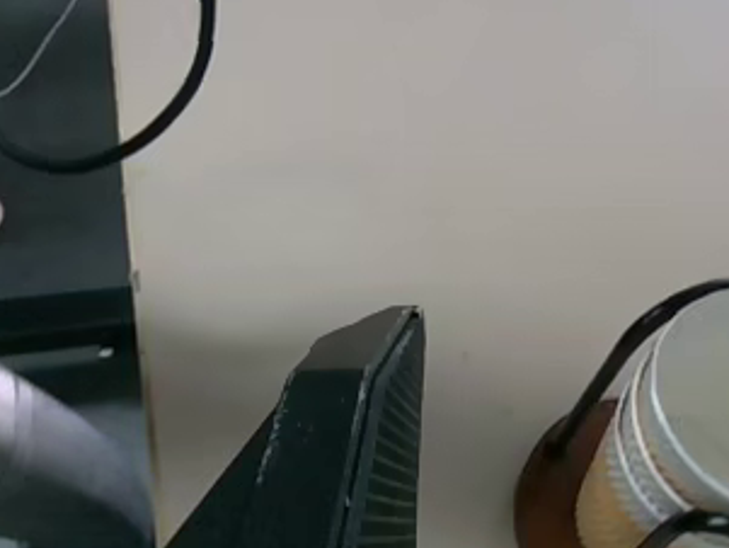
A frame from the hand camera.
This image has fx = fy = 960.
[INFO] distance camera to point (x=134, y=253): 42.7 centimeters
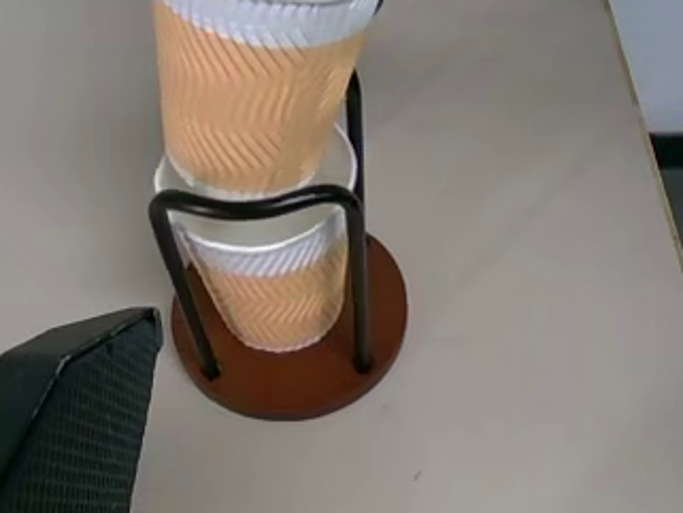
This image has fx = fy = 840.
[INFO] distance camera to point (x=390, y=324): 35.8 centimeters
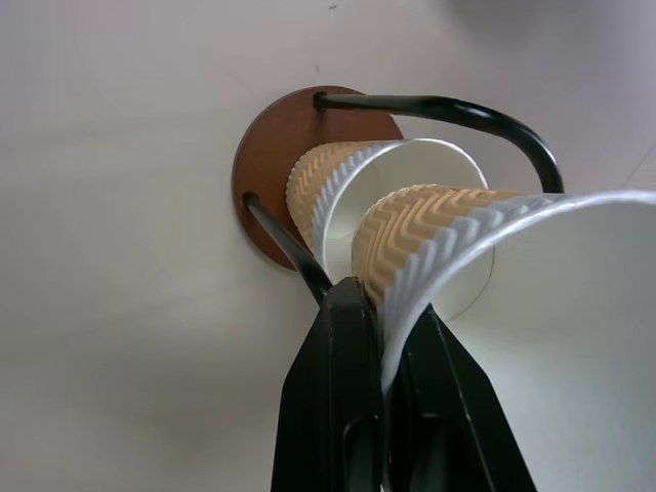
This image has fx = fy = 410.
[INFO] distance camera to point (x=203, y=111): 21.5 centimeters
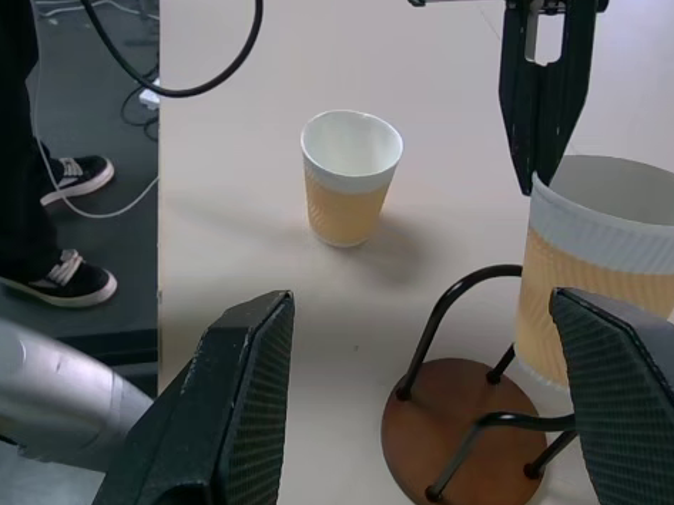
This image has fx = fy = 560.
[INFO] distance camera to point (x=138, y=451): 6.5 centimeters
